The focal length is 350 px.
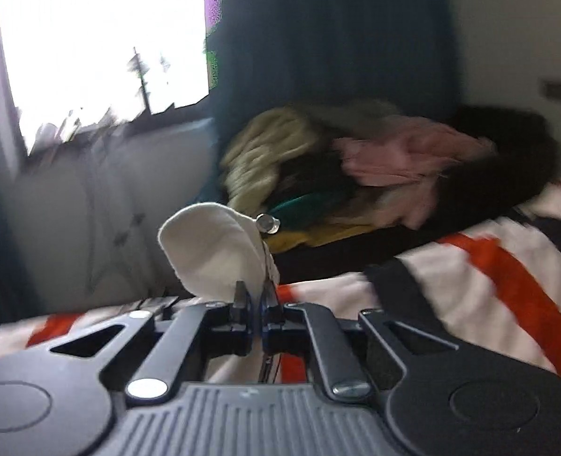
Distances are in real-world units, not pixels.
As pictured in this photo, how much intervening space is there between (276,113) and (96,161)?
0.835m

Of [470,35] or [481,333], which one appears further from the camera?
[470,35]

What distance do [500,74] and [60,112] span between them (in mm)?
2248

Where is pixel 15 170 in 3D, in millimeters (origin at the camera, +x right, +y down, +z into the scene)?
(-1361, -282, 1414)

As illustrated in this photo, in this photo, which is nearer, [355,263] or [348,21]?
[355,263]

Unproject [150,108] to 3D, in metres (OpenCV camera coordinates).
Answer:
(-0.638, -0.590, 1.584)

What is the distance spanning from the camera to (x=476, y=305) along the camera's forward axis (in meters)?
0.478

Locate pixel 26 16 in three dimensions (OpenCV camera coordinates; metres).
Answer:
(-1.344, -1.121, 1.244)

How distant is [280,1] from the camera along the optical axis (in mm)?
1333

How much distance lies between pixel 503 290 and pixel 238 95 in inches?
50.40

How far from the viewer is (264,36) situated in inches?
54.10

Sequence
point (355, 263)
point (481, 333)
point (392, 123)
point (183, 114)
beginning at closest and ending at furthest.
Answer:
point (481, 333) < point (355, 263) < point (392, 123) < point (183, 114)

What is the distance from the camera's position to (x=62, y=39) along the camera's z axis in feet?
4.463

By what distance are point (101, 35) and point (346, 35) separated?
122.2 centimetres

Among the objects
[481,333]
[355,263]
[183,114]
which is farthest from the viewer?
[183,114]

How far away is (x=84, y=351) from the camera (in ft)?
0.237

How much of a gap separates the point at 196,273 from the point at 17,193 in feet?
5.979

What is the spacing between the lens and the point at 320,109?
4.644ft

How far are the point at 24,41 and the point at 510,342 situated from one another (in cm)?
221.8

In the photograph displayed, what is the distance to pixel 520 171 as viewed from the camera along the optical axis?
97.2 centimetres

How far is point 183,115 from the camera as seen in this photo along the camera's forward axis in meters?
1.585

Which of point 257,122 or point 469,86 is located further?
point 469,86

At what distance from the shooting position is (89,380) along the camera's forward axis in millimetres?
56
